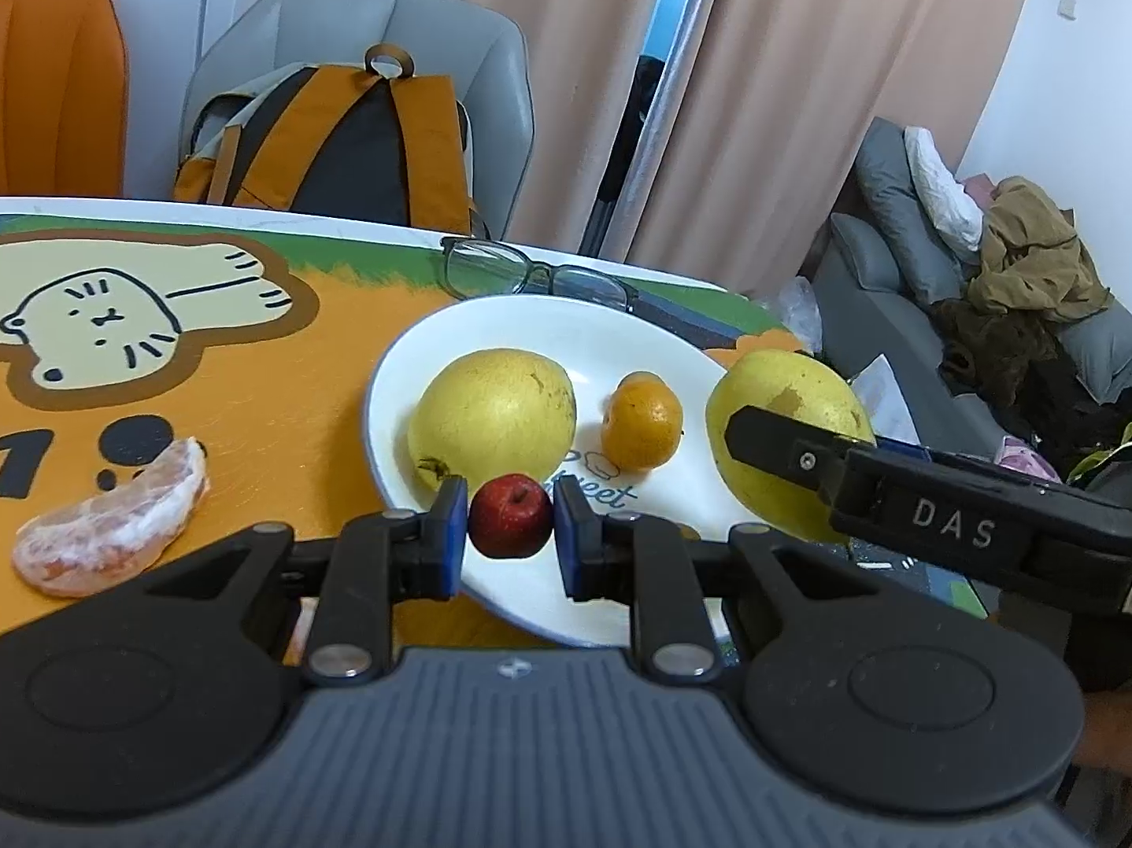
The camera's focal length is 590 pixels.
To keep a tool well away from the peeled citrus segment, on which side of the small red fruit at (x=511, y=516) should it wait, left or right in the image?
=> right
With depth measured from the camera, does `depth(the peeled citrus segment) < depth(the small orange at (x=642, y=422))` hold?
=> yes
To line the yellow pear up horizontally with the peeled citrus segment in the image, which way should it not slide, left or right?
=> right
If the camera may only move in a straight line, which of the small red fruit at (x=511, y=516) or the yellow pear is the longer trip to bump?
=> the yellow pear
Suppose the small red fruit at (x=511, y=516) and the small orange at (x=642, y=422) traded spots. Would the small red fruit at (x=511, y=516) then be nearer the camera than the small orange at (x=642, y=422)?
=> no
